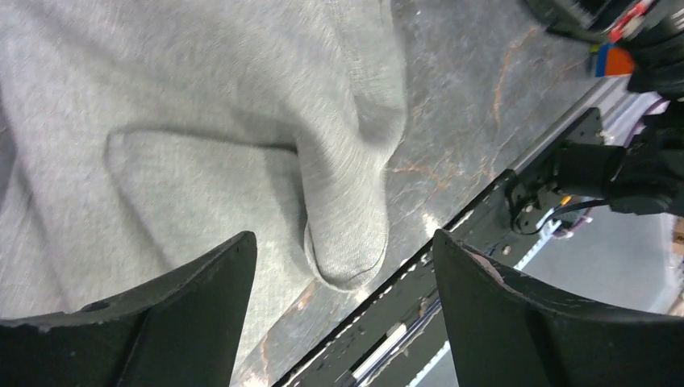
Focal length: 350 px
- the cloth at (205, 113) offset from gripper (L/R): left: 9cm
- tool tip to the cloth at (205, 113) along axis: 11cm
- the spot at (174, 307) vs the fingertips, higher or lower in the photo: lower
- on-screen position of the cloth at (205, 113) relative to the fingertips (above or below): above
